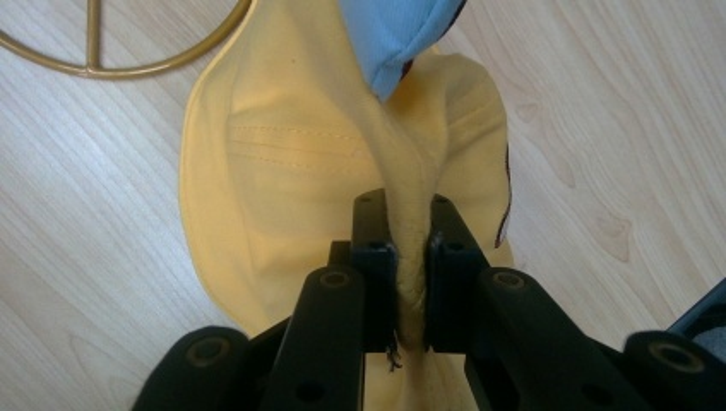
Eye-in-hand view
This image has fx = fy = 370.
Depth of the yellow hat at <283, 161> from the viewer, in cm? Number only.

13.0

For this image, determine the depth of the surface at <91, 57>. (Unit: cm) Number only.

18.5

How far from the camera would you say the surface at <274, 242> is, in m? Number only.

0.140

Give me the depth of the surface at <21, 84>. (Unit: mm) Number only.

183

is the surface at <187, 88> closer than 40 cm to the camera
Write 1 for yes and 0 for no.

1

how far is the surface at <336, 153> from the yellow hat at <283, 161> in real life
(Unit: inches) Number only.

0.9

